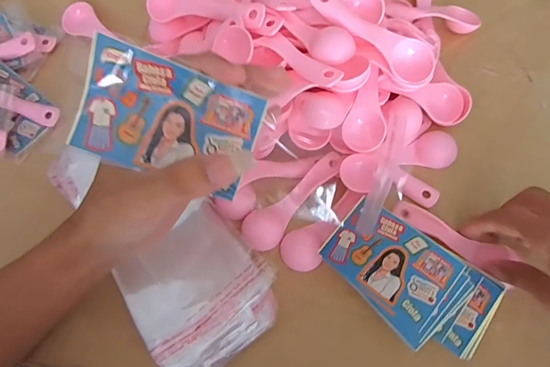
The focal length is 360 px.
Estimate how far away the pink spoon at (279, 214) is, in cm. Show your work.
Edges: (242, 236), (343, 157)
Real span across the view ≈ 11.0 cm
Apparent span = √((343 - 242)² + (236 - 157)²) = 128 px
Distance from the camera = focal length · real span / apparent span = 360 · 11.0 / 128 = 30.9 cm
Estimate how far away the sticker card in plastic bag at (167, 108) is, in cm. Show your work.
Edges: (85, 86), (253, 148)
Real span across the view ≈ 9.5 cm
Apparent span = √((253 - 85)² + (148 - 86)²) = 179 px
Distance from the camera = focal length · real span / apparent span = 360 · 9.5 / 179 = 19.1 cm
